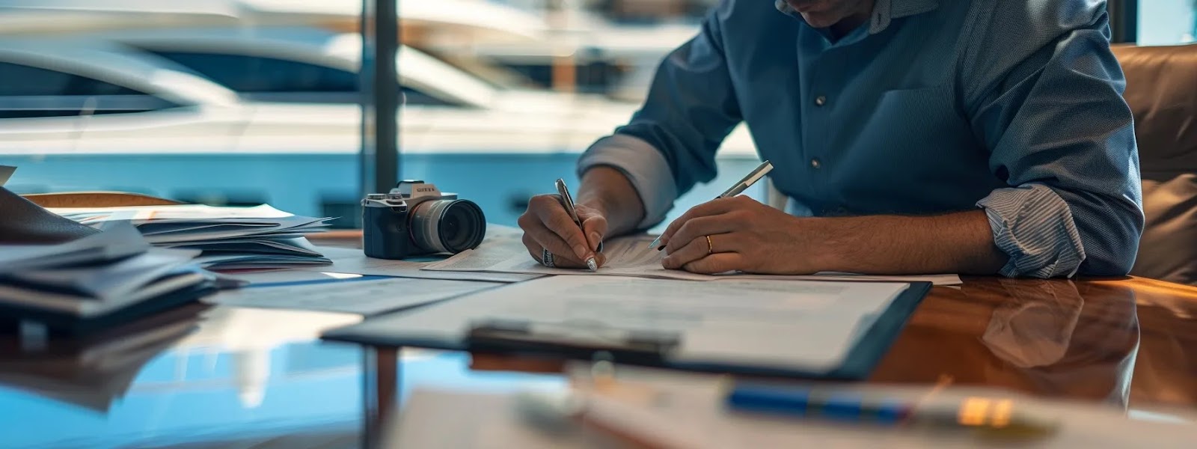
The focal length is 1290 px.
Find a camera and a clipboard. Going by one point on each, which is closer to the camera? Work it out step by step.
Camera: at (419, 221), depth ≈ 124.2 cm
Clipboard: at (628, 340), depth ≈ 71.0 cm
Compare the depths: 71.0 < 124.2
Closer to the camera: clipboard
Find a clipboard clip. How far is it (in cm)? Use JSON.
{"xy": [572, 340], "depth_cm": 72.5}
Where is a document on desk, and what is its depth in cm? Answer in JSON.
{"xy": [673, 309], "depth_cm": 86.0}
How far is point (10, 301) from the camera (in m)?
0.790
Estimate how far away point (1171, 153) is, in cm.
159.1
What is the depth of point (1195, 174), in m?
1.585
